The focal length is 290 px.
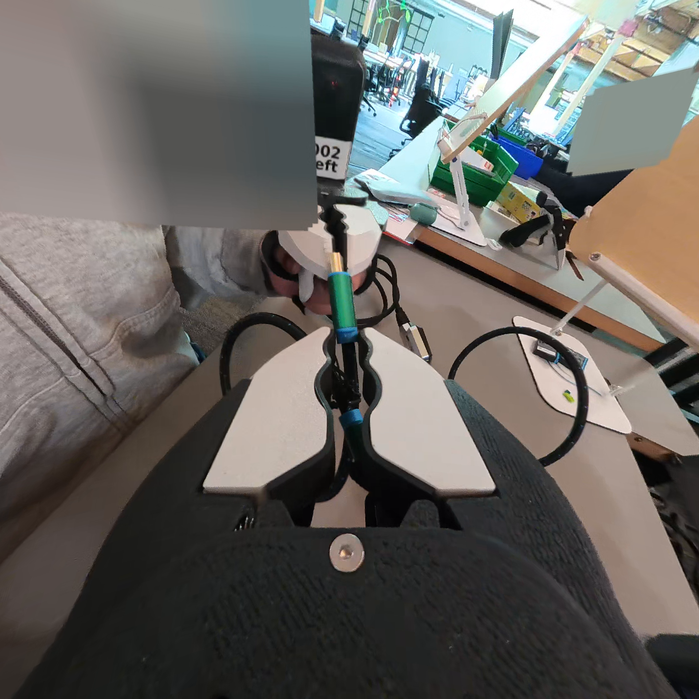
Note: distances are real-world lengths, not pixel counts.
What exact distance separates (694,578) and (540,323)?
1.392ft

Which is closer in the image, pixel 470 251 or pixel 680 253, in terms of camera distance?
pixel 680 253

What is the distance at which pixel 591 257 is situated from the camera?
0.449m

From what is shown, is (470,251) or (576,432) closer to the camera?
(576,432)

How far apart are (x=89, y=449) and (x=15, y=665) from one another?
0.114 metres

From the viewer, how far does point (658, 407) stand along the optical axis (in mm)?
541

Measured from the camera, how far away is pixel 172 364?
10.98 inches

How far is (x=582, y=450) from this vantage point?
0.405m

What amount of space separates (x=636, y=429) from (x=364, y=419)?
611 mm

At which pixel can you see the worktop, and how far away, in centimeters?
[473,301], 58.5 centimeters

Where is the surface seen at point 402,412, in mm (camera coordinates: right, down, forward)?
(15, 18, 83)

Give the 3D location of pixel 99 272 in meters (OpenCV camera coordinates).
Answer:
(-0.160, -0.049, 0.188)

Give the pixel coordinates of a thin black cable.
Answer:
[396,297]

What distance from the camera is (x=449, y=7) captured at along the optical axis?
4.216 m

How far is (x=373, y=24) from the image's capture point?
177.50 inches

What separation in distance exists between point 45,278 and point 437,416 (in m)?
0.212

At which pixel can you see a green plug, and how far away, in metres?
[341,299], 0.133 metres

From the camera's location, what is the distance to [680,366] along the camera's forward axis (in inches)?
64.50

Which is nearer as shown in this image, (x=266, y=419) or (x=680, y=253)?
(x=266, y=419)

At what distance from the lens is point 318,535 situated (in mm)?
52
